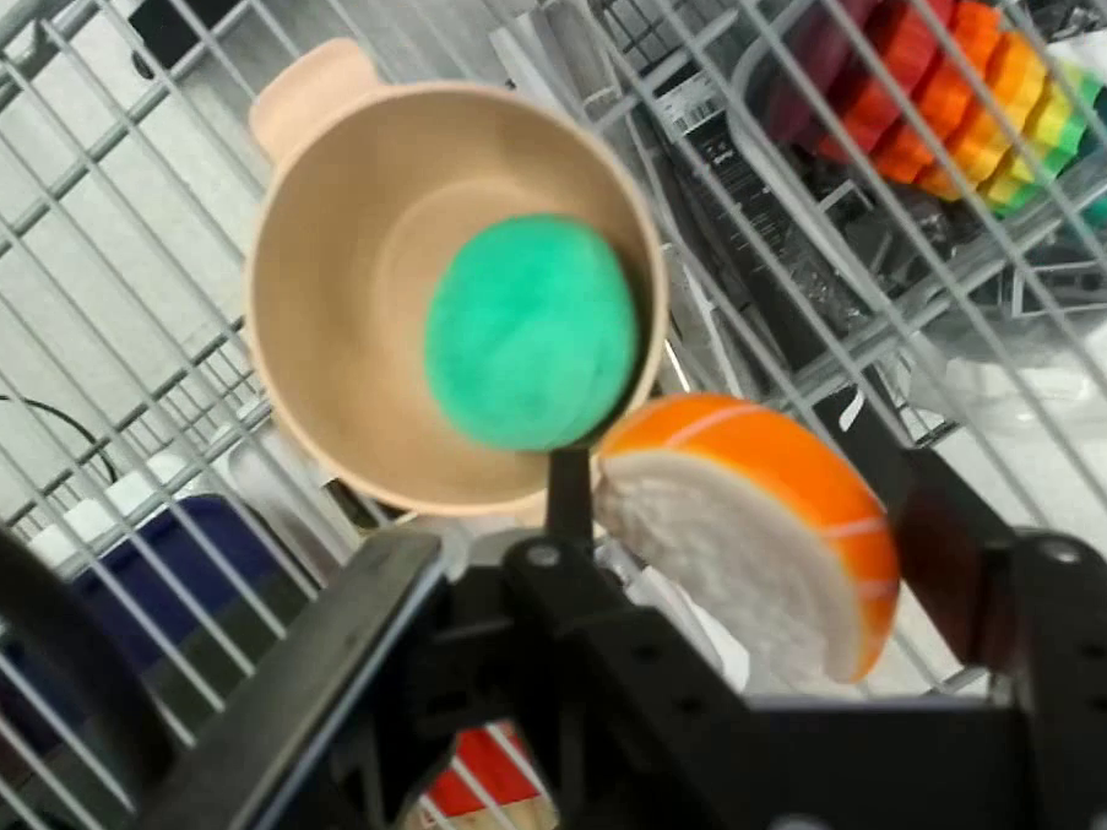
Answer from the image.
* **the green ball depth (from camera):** 257 millimetres.
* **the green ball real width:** 62 millimetres.
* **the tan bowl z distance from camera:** 265 millimetres.
